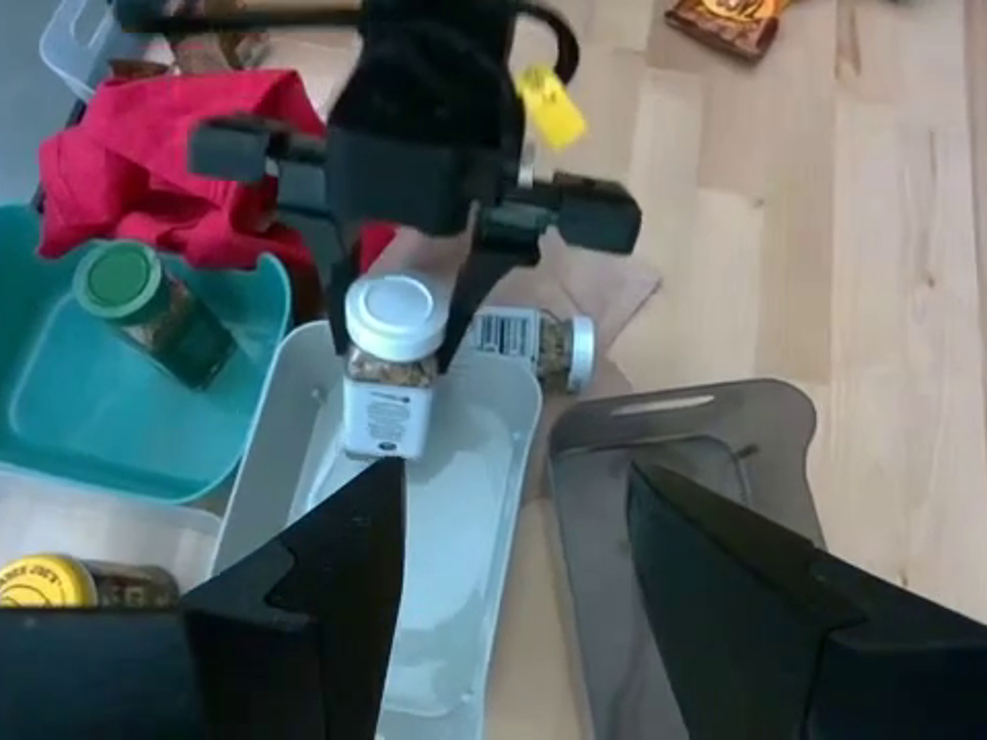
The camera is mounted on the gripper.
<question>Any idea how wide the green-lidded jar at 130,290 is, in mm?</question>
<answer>About 39 mm</answer>
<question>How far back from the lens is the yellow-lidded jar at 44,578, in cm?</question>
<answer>About 28.7 cm</answer>
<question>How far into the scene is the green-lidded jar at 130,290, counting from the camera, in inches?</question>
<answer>About 13.0 in</answer>
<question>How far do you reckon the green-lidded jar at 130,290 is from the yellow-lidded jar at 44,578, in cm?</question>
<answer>About 13.9 cm</answer>
